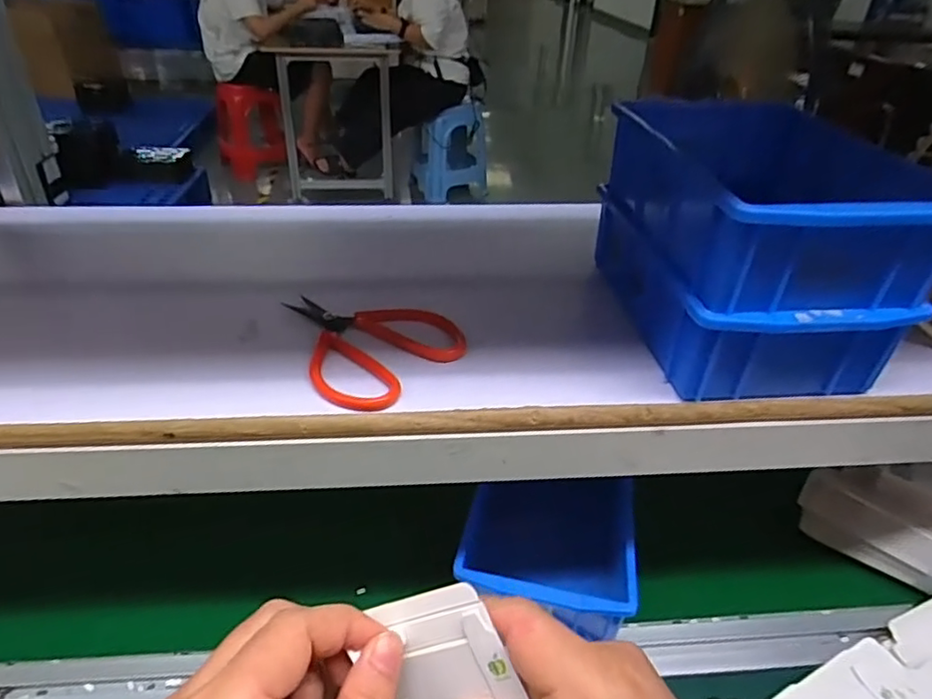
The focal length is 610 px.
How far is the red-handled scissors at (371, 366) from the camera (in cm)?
38.7
